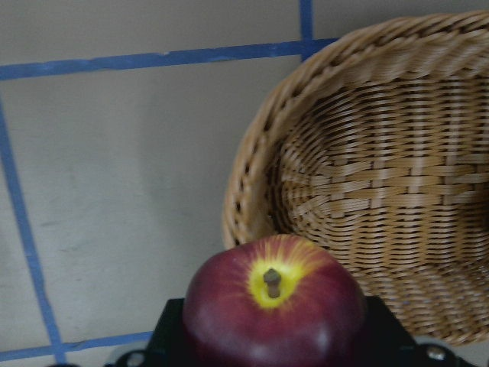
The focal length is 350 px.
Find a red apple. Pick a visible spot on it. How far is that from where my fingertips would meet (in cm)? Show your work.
Where the fingertips would meet: pixel (272, 312), depth ≈ 16.0 cm
Red apple: pixel (272, 301), depth ≈ 12.0 cm
Ahead = object depth - fingertip depth = 12.0 - 16.0 = -4.0 cm
Right of the fingertips ≈ -0.3 cm
Down from the fingertips ≈ -1.8 cm
Straight-line distance = sqrt(ahead^2 + right^2 + down^2) = sqrt((-4.0)^2 + (-0.3)^2 + (-1.8)^2) = 4.4 cm
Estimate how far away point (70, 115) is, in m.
0.266
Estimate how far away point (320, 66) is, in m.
0.213
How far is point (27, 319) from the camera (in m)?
0.306
